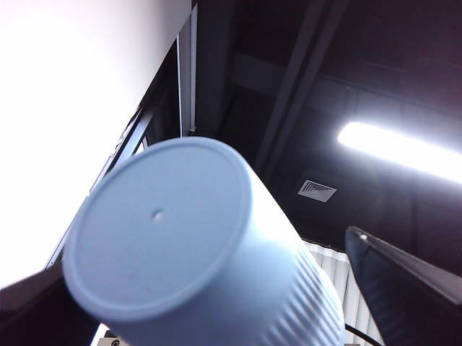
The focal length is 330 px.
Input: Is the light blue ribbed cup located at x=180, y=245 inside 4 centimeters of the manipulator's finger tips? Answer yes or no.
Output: No
